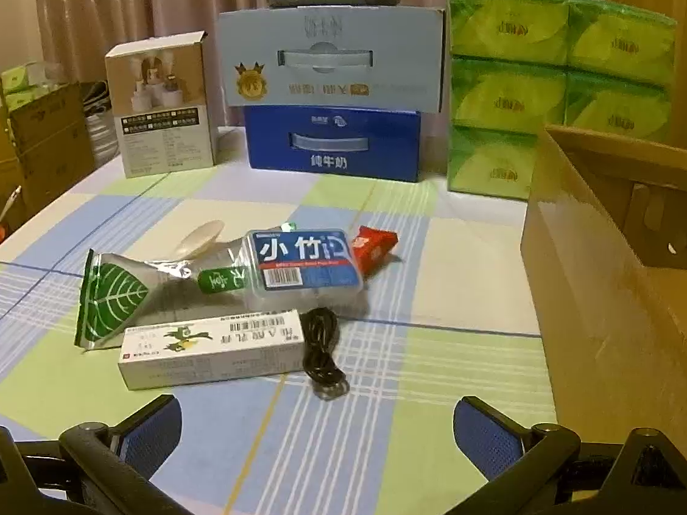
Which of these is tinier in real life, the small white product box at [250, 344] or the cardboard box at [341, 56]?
The small white product box.
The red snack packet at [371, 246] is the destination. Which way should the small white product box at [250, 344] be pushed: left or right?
Right.
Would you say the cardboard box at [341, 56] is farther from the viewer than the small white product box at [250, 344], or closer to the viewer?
Farther.
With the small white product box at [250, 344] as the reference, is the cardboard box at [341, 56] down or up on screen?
Up.
